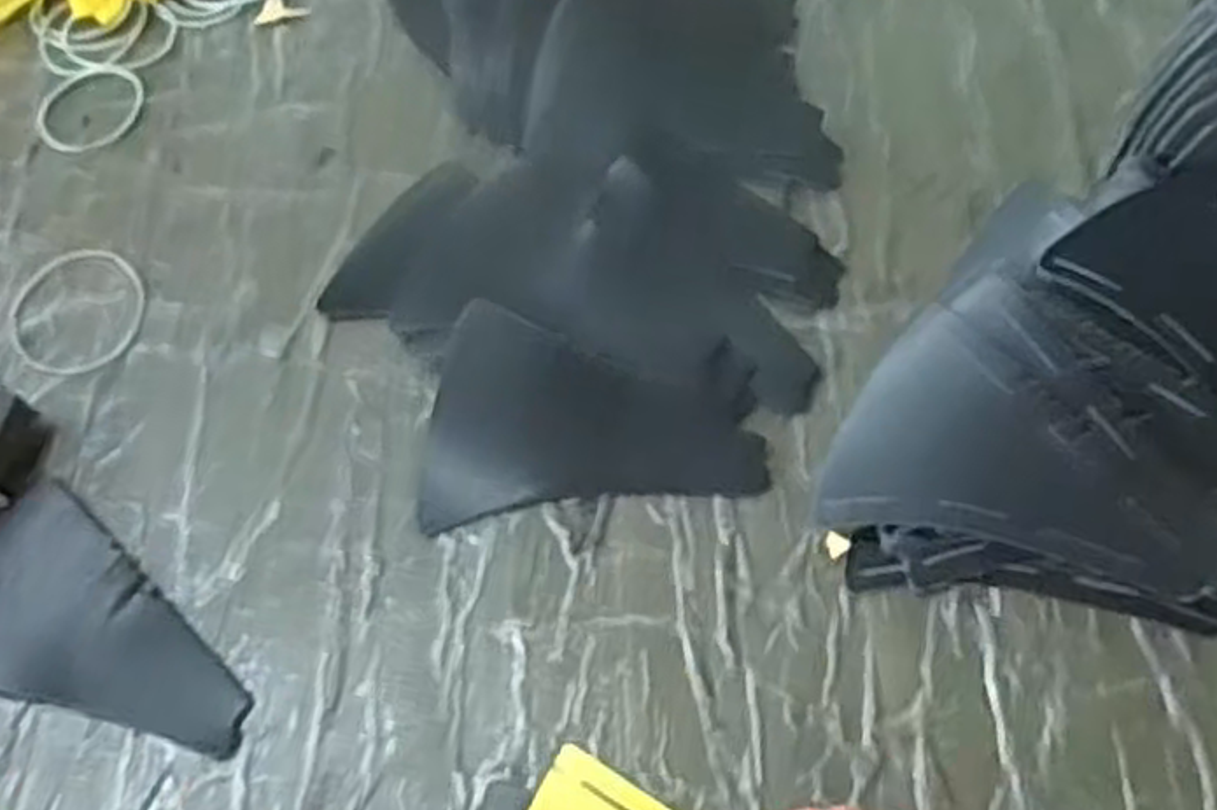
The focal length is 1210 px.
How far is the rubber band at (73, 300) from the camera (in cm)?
48.8
